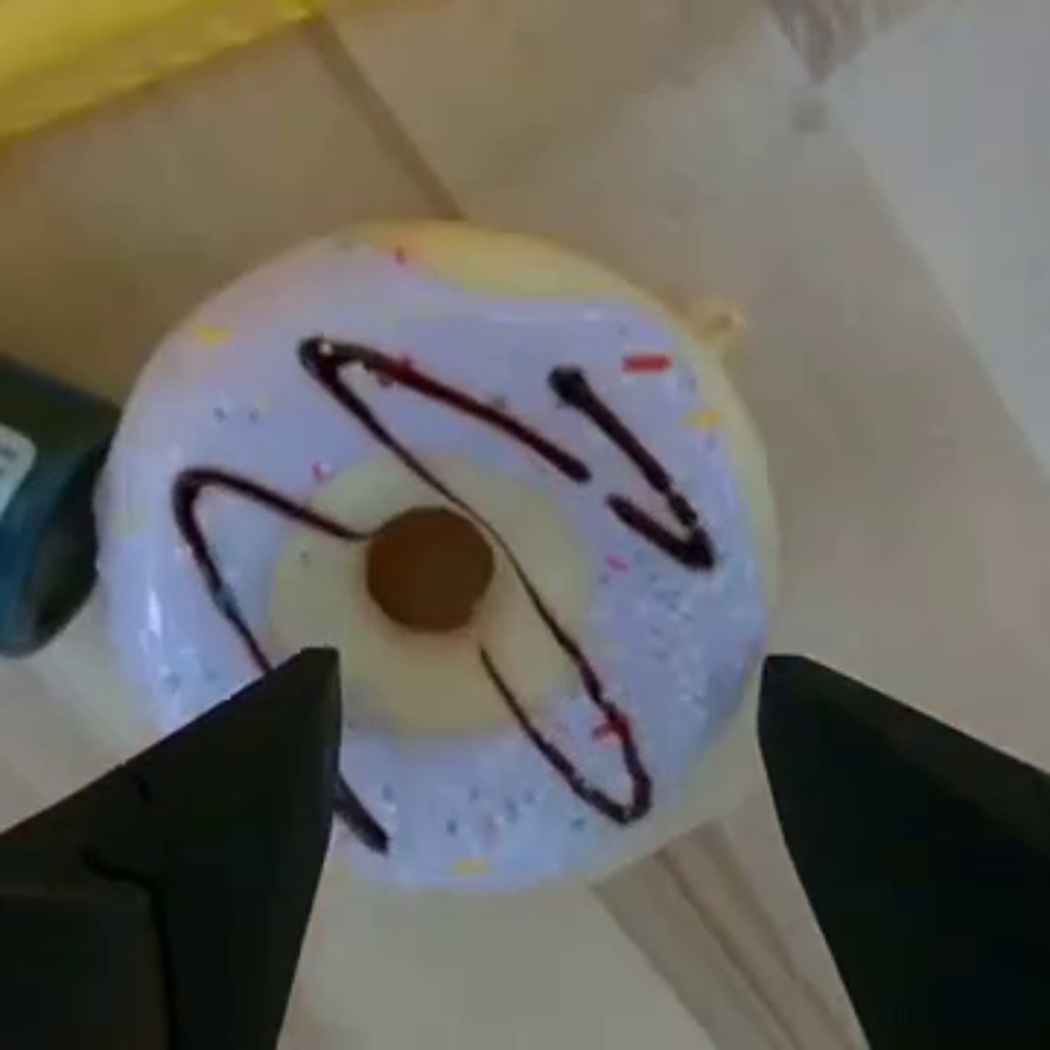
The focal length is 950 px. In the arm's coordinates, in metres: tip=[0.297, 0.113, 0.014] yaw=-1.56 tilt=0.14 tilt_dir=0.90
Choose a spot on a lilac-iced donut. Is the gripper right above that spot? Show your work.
Lilac-iced donut: at (441, 596)
Where the gripper would land: (556, 687)
Gap right in the picture ≈ -0.014 m
Gap up in the picture ≈ 0.009 m
Picture right, in the arm's axes = (cos(yaw), sin(yaw)) = (cos(-1.56), sin(-1.56)) = (0.011, -1.000)
Picture up, in the arm's axes = (-sin(yaw), cos(yaw)) = (1.000, 0.011)
Move = gap right * picture right + gap up * picture up = -0.014 * (0.011, -1.000) + 0.009 * (1.000, 0.011) = (0.009, 0.014) m
New position = tip + move = (0.297, 0.113) + (0.009, 0.014) = (0.306, 0.127) m
Length of the move = sqrt(0.009^2 + 0.014^2) = 0.017 m
Lined up (within 0.02 m)? 0.017 < 0.02, so yes
